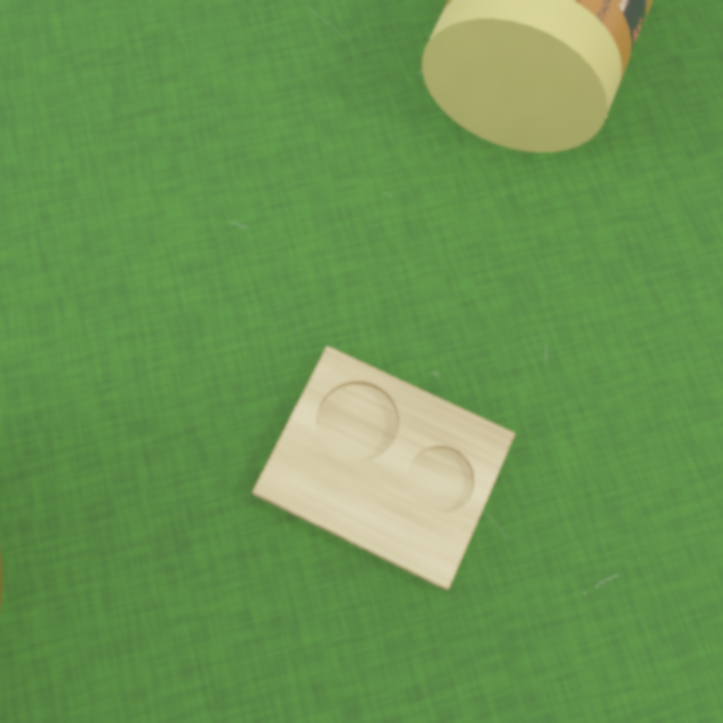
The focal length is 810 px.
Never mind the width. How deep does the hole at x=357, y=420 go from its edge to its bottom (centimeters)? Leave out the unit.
0.5
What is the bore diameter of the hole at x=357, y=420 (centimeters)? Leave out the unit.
2.8
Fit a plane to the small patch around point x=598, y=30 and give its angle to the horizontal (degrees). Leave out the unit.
35
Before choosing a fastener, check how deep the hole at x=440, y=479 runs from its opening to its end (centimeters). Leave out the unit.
0.4
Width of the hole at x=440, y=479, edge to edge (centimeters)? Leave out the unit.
2.2
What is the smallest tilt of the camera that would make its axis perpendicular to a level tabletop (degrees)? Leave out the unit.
16
